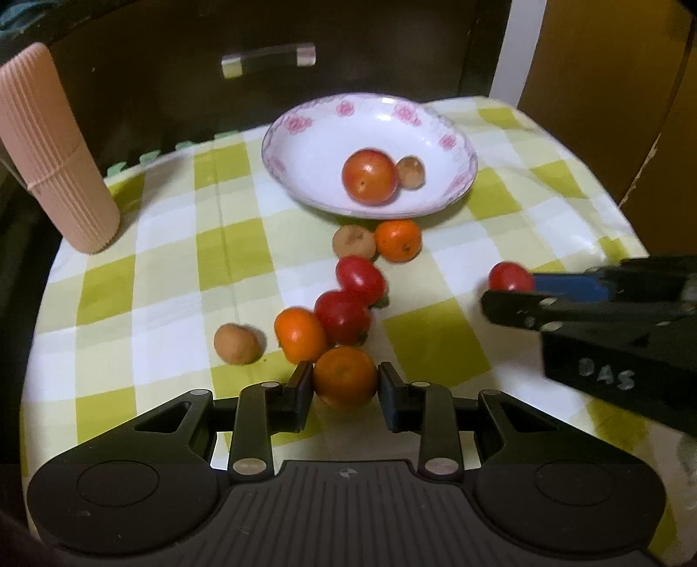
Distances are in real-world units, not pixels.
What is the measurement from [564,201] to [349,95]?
248mm

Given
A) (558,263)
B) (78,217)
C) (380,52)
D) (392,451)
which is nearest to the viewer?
(392,451)

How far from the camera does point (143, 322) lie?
20.0 cm

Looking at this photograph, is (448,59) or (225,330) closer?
(225,330)

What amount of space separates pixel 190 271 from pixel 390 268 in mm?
148

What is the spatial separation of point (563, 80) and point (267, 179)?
84.6cm

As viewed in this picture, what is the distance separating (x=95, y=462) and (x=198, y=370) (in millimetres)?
143

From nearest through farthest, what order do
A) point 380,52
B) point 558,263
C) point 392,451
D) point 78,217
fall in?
point 392,451, point 78,217, point 558,263, point 380,52

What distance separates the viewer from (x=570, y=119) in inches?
24.29

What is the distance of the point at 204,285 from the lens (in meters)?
0.219

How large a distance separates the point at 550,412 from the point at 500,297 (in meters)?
0.101

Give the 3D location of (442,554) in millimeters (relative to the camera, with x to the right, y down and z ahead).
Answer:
(15, 40, 37)

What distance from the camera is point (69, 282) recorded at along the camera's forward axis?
0.687 feet

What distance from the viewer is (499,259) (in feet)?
0.788

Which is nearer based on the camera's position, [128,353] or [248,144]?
[128,353]

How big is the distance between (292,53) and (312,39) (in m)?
0.031

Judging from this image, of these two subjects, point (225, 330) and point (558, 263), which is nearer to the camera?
point (225, 330)

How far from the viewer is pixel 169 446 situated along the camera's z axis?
6.2cm

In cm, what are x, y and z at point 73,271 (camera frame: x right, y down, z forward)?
(-24.7, -2.2, 21.5)

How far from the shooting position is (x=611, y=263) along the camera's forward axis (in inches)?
9.12

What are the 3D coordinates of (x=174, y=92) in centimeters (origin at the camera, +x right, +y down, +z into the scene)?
(-18.0, -21.1, 25.4)

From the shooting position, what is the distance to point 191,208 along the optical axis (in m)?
0.257

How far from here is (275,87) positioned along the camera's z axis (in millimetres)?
290
